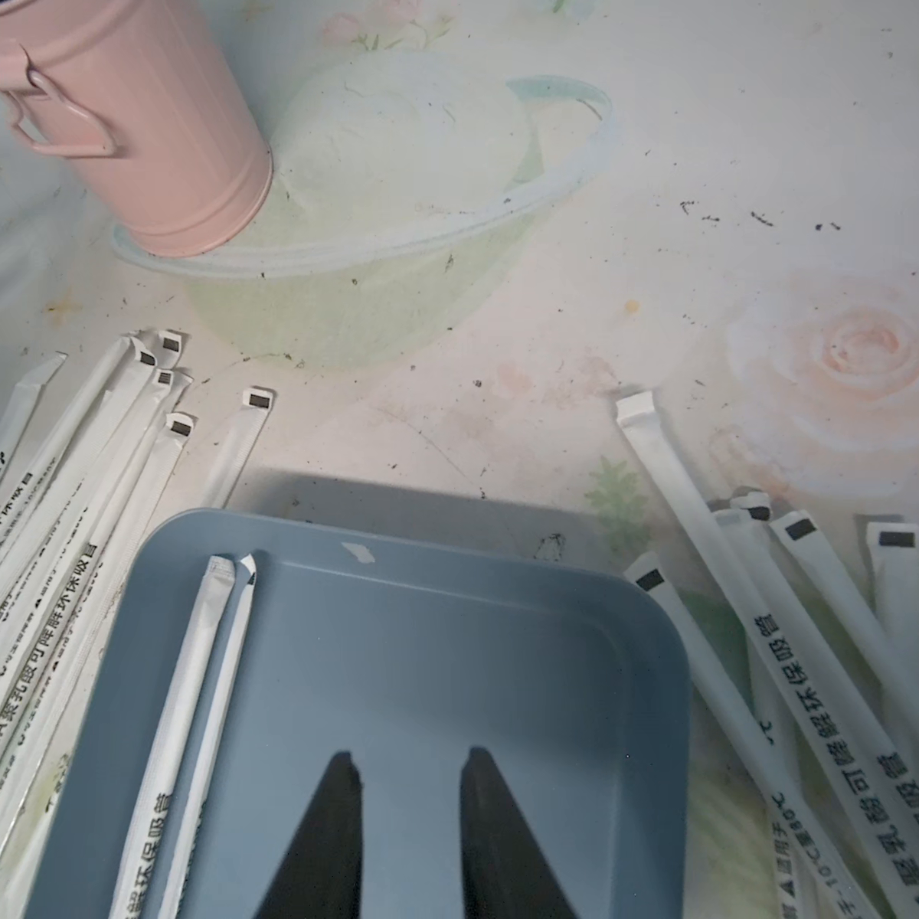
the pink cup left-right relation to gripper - Left.
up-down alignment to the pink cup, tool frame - Up by 5.1 inches.
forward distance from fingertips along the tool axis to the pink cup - 7.2 inches.
